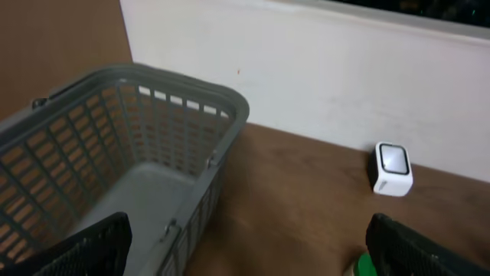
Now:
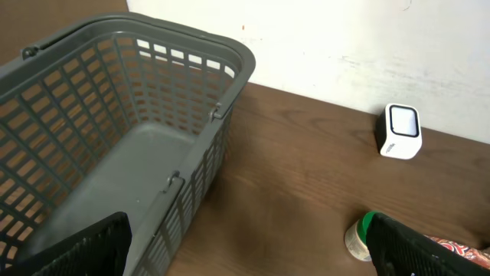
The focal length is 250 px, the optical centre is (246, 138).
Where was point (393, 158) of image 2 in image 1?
[387, 195]
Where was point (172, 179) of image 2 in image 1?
[169, 227]
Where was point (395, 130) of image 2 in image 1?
[386, 168]
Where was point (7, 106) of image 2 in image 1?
[12, 153]
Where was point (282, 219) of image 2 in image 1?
[278, 261]
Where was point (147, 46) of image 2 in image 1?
[148, 92]
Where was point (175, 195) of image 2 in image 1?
[171, 244]
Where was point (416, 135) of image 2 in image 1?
[407, 172]
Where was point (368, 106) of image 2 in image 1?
[360, 143]
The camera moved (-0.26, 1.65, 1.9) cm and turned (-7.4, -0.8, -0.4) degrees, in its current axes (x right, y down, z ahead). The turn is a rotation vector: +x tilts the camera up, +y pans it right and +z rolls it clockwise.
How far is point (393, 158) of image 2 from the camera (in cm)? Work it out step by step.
In image 1: (387, 195)
Lens distortion: small
With the camera's turn undone = (387, 195) rotated by (7.4, 0.8, 0.4) degrees = (388, 163)
Parallax in x = 388 - 393 = -5 px, too small to triangulate
Estimated depth ≈ 63.1 cm
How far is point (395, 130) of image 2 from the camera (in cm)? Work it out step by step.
In image 1: (386, 168)
Lens distortion: small
With the camera's turn undone = (386, 168) rotated by (7.4, 0.8, 0.4) degrees = (389, 137)
Parallax in y = 137 - 130 = 7 px, too small to triangulate
Estimated depth ≈ 60.1 cm
